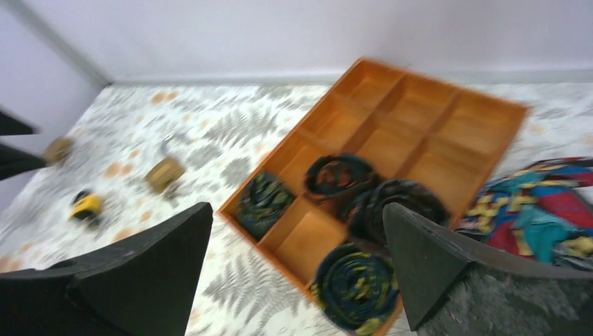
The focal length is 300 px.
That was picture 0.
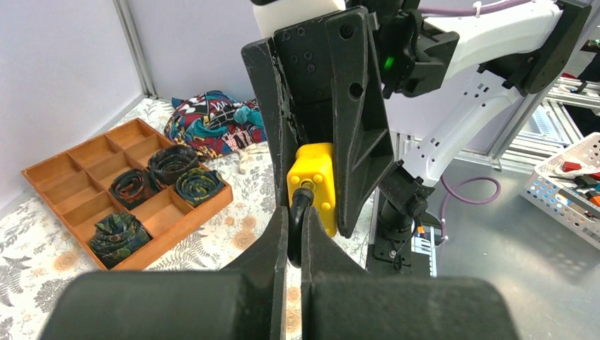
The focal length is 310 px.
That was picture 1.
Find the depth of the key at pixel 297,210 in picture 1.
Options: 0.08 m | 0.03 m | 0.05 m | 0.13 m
0.13 m

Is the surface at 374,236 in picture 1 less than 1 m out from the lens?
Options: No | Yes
Yes

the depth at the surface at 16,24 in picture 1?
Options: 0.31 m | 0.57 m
0.57 m

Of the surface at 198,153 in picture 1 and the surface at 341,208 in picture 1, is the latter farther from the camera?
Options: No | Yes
No

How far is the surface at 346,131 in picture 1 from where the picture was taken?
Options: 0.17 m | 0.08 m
0.17 m

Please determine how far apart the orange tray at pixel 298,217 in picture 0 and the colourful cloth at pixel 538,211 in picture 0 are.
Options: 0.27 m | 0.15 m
0.27 m

